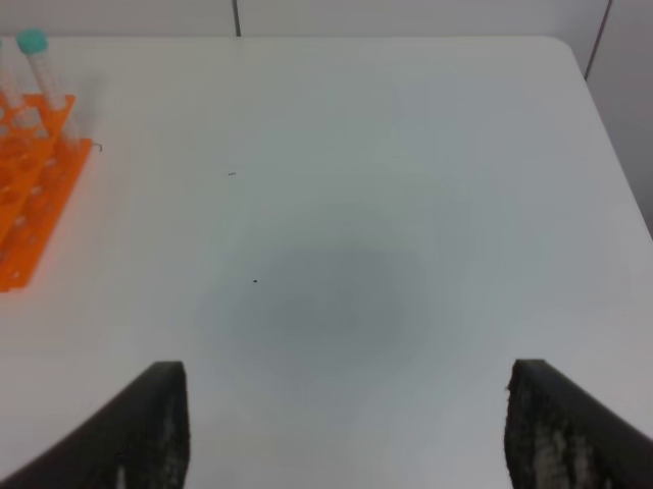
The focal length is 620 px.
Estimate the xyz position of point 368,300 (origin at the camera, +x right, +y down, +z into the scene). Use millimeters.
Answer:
(29, 40, 456)

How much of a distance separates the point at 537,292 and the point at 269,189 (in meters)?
0.232

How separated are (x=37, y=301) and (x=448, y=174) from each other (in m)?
0.345

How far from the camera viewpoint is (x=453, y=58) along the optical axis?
0.670 metres

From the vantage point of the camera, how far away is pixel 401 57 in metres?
0.670

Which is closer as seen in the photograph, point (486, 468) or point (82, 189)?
point (486, 468)

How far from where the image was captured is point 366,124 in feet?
1.949

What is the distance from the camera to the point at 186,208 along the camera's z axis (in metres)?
0.517

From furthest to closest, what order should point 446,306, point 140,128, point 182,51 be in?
1. point 182,51
2. point 140,128
3. point 446,306

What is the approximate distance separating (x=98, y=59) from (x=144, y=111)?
0.108 m

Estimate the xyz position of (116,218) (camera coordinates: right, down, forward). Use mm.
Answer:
(-173, -22, 509)

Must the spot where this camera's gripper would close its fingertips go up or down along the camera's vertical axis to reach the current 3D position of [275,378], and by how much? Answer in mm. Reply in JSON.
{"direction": "down", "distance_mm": 59}

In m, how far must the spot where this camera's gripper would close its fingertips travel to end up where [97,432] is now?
0.044

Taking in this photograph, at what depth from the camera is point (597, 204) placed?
52.7 centimetres

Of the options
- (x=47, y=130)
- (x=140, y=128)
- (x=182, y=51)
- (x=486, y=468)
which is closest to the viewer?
(x=486, y=468)

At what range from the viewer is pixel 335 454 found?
379 millimetres

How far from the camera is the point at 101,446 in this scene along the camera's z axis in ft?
0.339

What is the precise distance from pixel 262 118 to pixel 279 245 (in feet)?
0.537

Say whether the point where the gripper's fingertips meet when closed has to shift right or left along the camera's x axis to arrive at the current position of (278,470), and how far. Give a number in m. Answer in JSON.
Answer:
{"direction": "left", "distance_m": 0.033}

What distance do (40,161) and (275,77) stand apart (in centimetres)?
26.1

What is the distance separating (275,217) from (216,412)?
0.175 metres

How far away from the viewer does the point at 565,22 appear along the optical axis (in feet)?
2.270

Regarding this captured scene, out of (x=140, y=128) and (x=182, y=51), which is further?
(x=182, y=51)

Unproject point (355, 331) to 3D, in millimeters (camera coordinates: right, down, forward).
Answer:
(19, 61, 438)

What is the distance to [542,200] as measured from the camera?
0.528m

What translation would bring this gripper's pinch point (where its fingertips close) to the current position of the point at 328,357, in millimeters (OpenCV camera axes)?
(-3, 47, 304)

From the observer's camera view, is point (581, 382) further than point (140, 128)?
No
